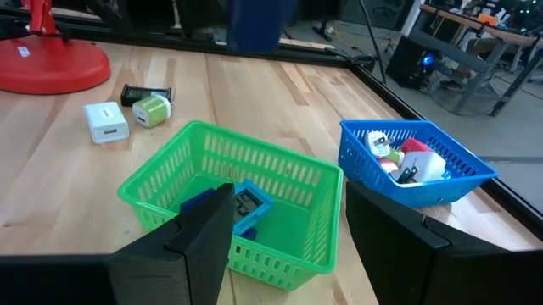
### Could you estimate how far the green tray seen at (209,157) is from the fingertips of the gripper?
About 7.4 inches

